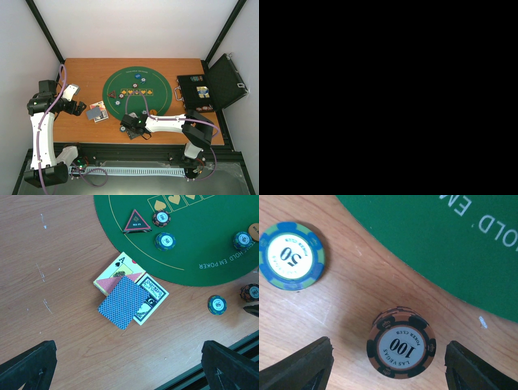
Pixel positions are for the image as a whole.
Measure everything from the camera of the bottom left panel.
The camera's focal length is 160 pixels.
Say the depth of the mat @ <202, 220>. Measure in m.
0.389 metres
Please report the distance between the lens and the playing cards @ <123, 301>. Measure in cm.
30.1 centimetres
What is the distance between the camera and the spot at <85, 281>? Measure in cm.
34.1 centimetres
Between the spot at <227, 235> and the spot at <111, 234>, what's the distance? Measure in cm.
28.4 centimetres
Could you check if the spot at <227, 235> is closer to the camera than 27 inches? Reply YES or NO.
YES
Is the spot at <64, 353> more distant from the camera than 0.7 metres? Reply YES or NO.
NO
